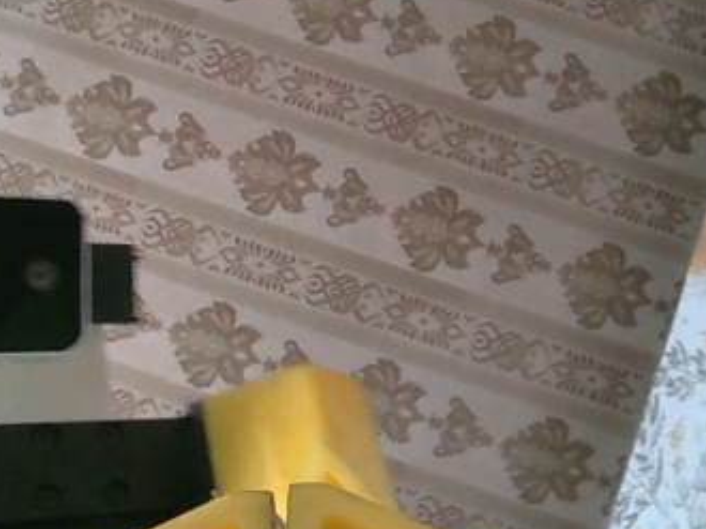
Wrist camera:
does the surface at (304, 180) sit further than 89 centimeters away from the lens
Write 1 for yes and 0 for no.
0
